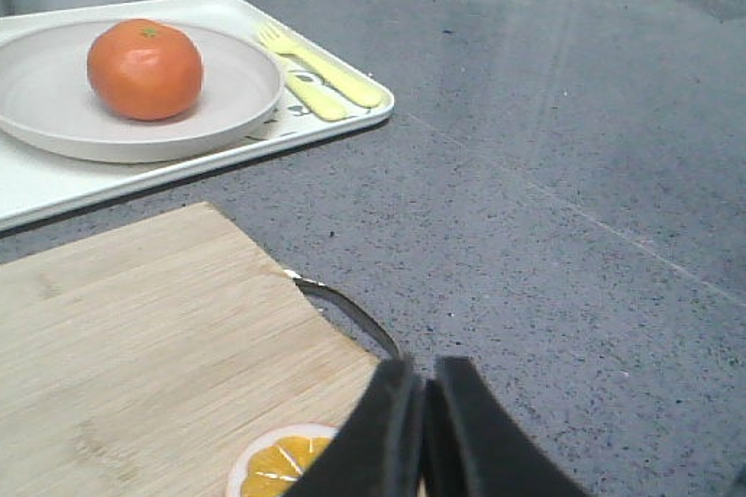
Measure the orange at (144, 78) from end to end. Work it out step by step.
Actual size ≈ 6.6 cm
Opposite edges: (144, 19), (144, 119)
Size in pixels = 119 − 19 = 100 px
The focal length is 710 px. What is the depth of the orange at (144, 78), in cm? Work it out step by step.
Distance = focal length × actual size ÷ size in pixels = 710 × 6.6 ÷ 100 = 46.9 cm
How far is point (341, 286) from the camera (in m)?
0.388
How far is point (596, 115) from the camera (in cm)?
61.2
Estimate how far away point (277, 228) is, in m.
0.422
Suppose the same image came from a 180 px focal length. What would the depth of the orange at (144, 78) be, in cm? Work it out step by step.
Distance = focal length × actual size ÷ size in pixels = 180 × 6.6 ÷ 100 = 11.9 cm
